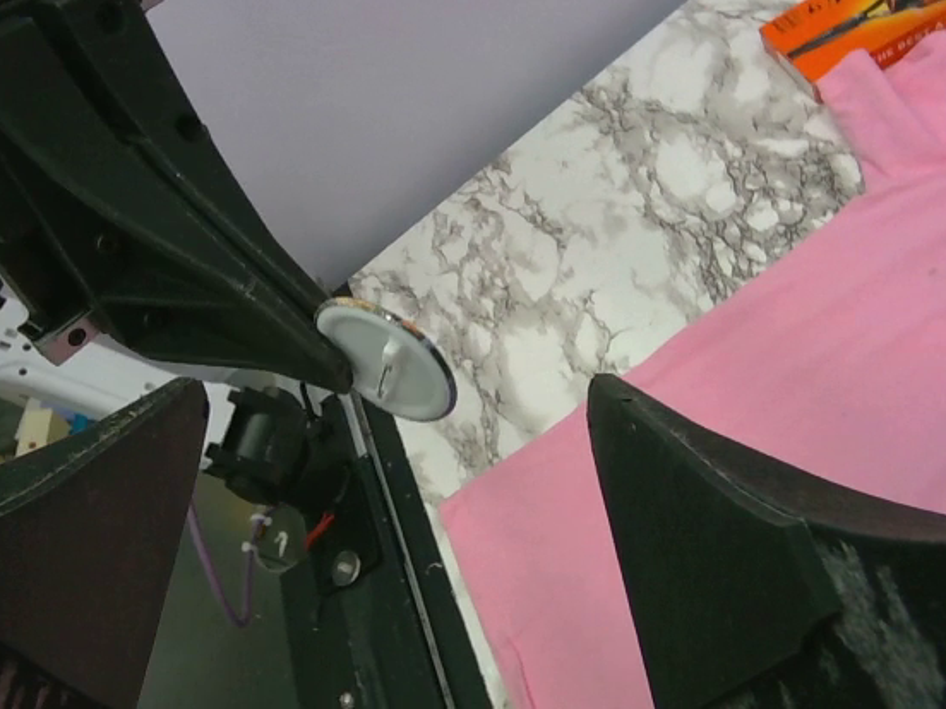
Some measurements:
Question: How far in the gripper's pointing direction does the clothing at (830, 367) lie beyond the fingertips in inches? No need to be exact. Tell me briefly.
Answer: 6 inches ahead.

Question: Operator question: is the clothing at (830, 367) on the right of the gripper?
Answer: yep

